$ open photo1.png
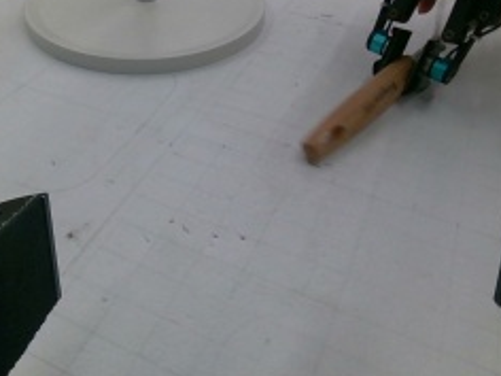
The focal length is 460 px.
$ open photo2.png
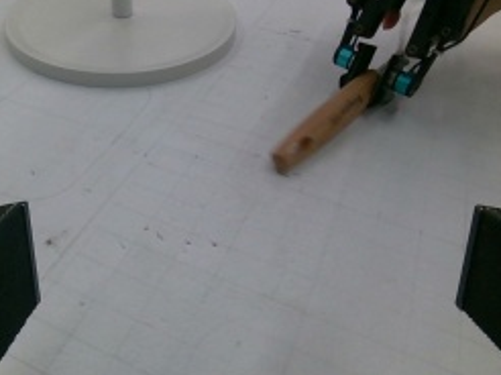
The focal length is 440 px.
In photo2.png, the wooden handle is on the right.
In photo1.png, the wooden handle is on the right.
